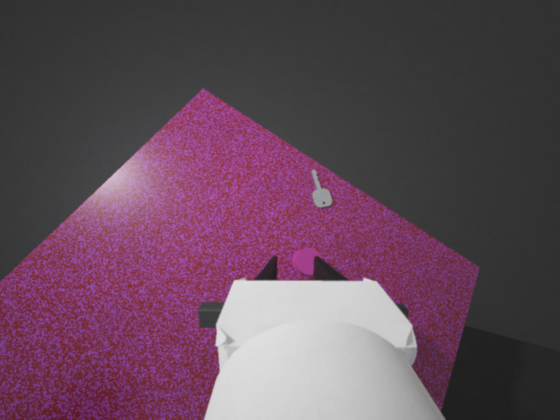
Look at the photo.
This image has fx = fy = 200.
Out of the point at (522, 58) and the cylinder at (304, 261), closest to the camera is the cylinder at (304, 261).
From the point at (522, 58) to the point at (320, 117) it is 193.4cm.
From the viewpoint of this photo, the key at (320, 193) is 30.0cm away.
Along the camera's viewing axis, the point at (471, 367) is 51.9cm out.
